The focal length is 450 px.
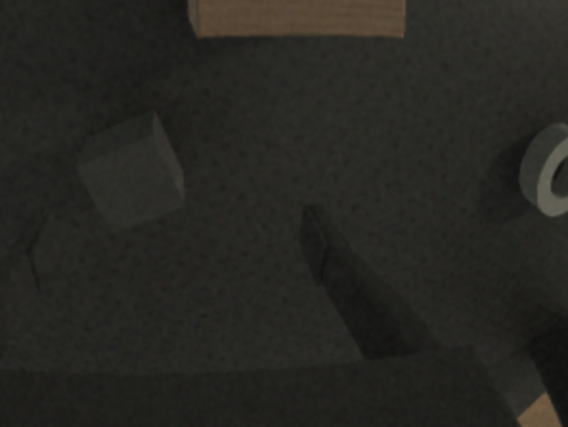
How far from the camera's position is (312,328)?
0.298 meters

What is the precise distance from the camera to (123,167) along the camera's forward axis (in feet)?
0.574

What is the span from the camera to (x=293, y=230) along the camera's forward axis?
253 millimetres

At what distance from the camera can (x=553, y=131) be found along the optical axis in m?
0.255

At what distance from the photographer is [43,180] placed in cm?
20.4

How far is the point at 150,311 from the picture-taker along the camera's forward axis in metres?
0.261

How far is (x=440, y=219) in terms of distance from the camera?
27.5 centimetres
